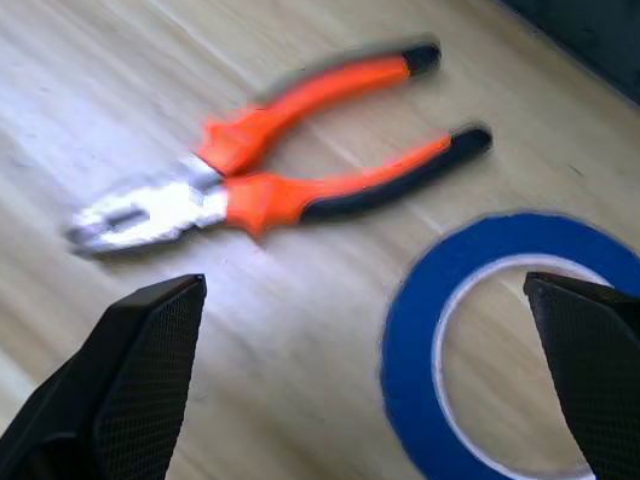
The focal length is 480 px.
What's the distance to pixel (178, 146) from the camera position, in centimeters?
19.3 centimeters
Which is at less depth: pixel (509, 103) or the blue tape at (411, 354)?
The blue tape at (411, 354)
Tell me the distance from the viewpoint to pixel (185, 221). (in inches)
6.8 inches
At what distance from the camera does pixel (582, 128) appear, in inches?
8.6 inches
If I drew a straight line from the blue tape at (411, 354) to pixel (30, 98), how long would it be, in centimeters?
18.2 centimeters
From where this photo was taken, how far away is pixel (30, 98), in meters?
0.193 meters
